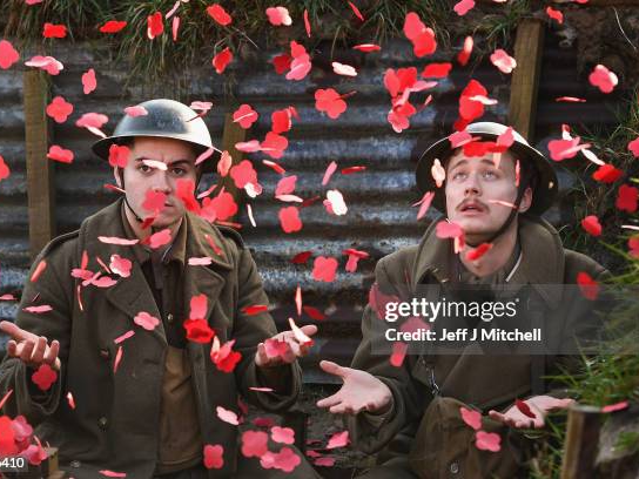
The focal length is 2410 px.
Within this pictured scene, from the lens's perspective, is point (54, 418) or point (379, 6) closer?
point (54, 418)

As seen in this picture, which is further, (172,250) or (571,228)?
(571,228)

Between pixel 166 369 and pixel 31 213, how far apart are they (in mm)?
3881

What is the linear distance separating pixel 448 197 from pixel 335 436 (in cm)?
192

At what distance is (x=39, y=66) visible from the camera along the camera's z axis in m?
13.8

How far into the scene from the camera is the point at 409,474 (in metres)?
10.4

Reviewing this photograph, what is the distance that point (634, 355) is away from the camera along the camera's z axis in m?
8.49

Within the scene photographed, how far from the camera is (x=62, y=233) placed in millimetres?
14562

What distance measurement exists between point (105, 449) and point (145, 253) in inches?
36.2

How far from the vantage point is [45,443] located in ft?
34.6

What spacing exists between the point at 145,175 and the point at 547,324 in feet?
6.19

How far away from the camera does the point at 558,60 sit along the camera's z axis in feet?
45.4

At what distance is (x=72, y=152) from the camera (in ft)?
47.6

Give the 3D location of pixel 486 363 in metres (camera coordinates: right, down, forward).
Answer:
(0.72, 0.53, 10.39)

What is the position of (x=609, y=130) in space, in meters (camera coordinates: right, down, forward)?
(1.64, -0.62, 13.63)

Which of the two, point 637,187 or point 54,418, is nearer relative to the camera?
point 54,418

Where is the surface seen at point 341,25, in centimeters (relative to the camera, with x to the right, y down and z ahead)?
(13, -124, 1388)

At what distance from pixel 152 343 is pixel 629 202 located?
2.73 meters

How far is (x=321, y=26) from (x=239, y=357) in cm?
360

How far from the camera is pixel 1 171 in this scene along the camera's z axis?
1447 cm

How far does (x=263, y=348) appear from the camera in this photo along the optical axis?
10.3 meters
